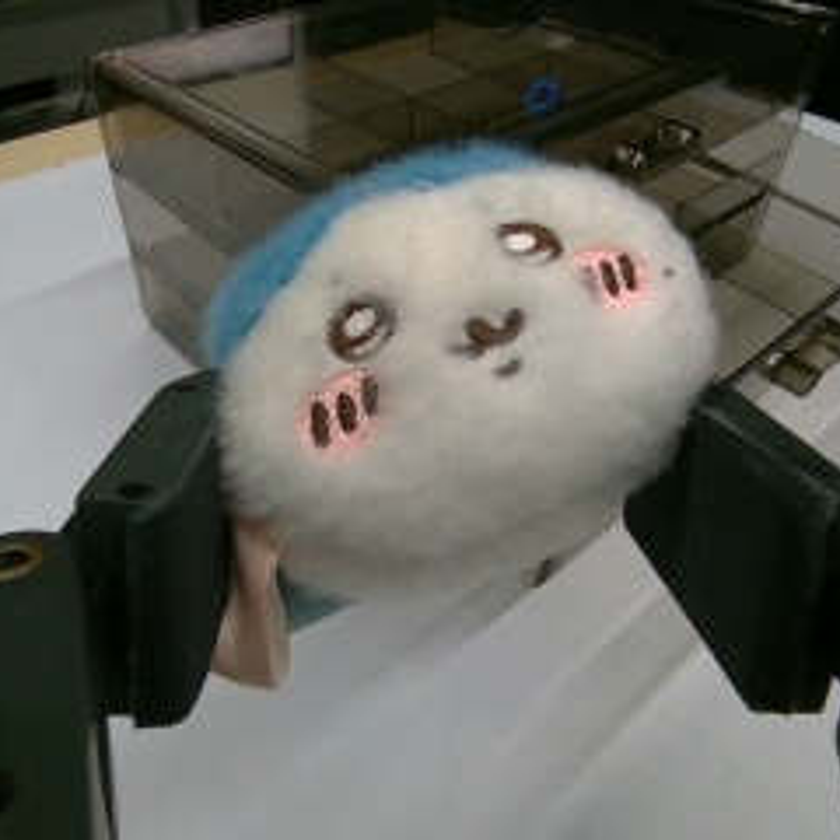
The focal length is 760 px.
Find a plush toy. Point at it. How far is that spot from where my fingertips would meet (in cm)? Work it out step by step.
Where the fingertips would meet: pixel (460, 433), depth ≈ 11.2 cm
Plush toy: pixel (460, 327), depth ≈ 8.4 cm
Ahead = object depth - fingertip depth = 8.4 - 11.2 = -2.8 cm
Right of the fingertips ≈ -0.2 cm
Down from the fingertips ≈ -1.2 cm
Straight-line distance = sqrt(ahead^2 + right^2 + down^2) = sqrt((-2.8)^2 + (-0.2)^2 + (-1.2)^2) = 3.1 cm
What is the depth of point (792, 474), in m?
0.075
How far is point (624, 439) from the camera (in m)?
0.087
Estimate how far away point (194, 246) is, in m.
0.239
